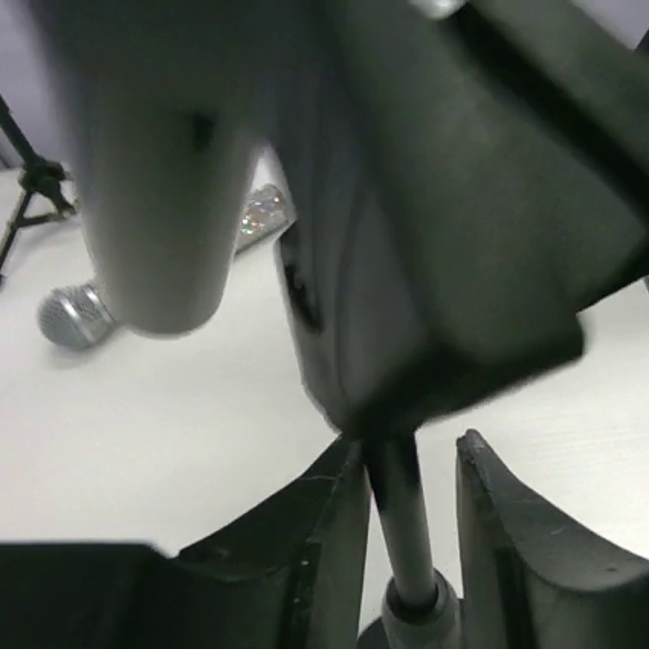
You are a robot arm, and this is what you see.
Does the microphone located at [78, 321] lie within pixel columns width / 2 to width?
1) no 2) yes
1
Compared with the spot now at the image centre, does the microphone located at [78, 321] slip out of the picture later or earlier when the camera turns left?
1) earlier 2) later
2
